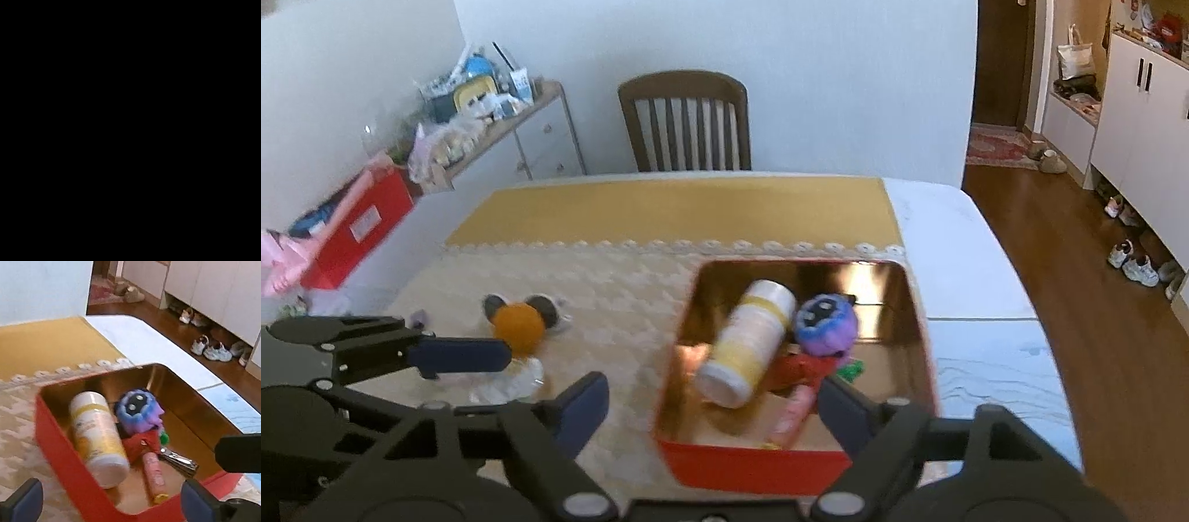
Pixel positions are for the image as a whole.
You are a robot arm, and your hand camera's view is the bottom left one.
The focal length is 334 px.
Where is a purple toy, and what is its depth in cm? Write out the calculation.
Pixel: (138, 410)
Opposite edges: (136, 389), (141, 433)
Size in pixels = sqrt((141 - 136)^2 + (433 - 389)^2) = 44 px
True size: about 5.1 cm
Distance from the camera = focal length * true size / size in pixels = 334 * 5.1 / 44 = 38.7 cm
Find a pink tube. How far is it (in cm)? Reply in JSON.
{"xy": [154, 474], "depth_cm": 33.4}
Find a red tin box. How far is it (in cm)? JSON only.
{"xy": [67, 460], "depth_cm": 30.3}
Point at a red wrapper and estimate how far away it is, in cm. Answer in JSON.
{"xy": [138, 443], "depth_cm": 35.7}
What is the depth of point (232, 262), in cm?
202.4
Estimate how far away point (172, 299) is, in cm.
272.7
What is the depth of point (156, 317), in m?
2.637
